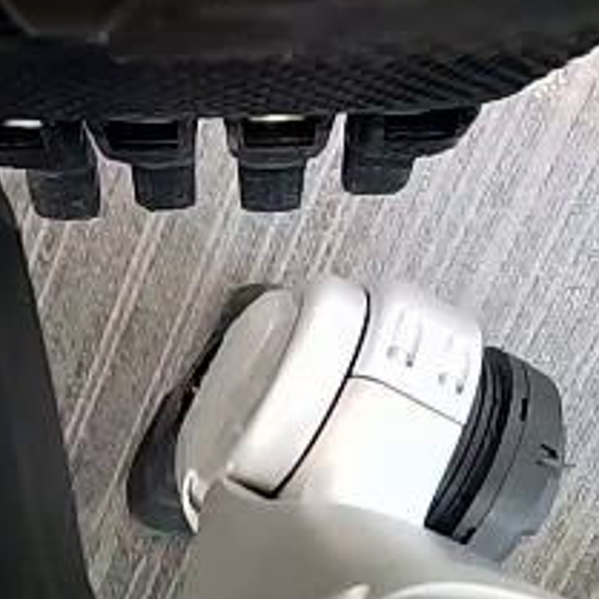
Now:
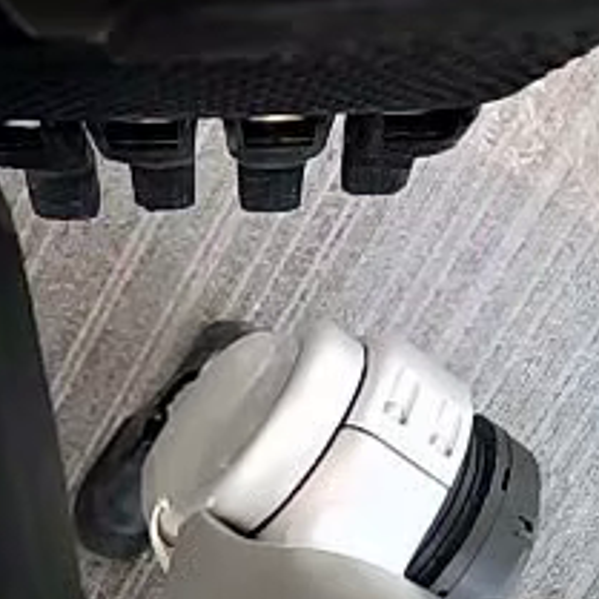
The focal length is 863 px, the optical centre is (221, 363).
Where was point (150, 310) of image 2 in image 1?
[177, 284]
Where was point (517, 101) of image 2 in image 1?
hidden
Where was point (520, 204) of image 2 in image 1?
[544, 127]
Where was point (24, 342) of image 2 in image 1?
on the gripper
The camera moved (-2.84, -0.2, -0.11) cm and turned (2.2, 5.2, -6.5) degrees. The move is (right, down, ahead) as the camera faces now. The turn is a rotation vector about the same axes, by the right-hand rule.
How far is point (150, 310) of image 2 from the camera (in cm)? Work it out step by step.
Match in image 1: (177, 284)
Lens distortion: small
Without the rotation = (177, 284) rotated by (-2.2, -5.2, 6.5) degrees = (106, 308)
Shift in x = 106 - 150 = -44 px
Pixels from centre = 106 - 221 = -115 px
Depth = (focal length * move right - pixels from centre * move ahead) / shift = (863 * (-2.84) - (-115) * (-0.11)) / (-44) = (-2450.92 - 12.65) / (-44) = -2463.57 / (-44) = 56.0 cm
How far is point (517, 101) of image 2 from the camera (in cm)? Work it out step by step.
Match in image 1: hidden, so can't triangulate
Depth ~ 54.8 cm
